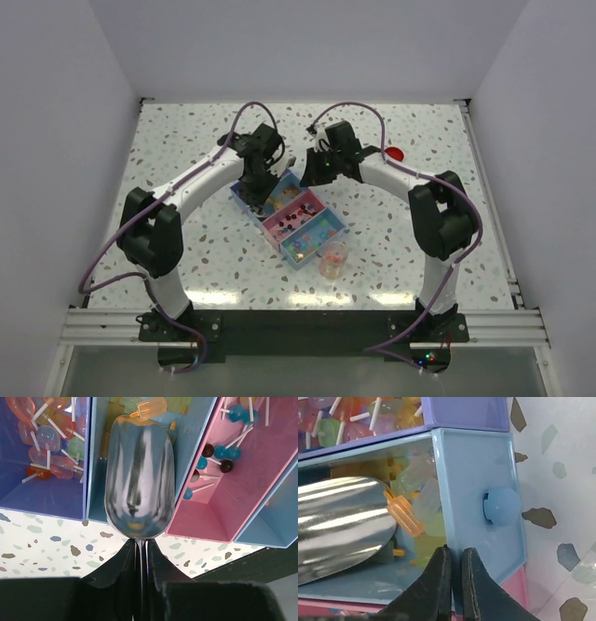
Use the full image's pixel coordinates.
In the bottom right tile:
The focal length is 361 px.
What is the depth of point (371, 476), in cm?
23.6
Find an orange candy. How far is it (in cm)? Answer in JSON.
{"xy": [406, 516], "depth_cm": 22.6}
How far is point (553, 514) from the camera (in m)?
0.20
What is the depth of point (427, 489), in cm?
22.0
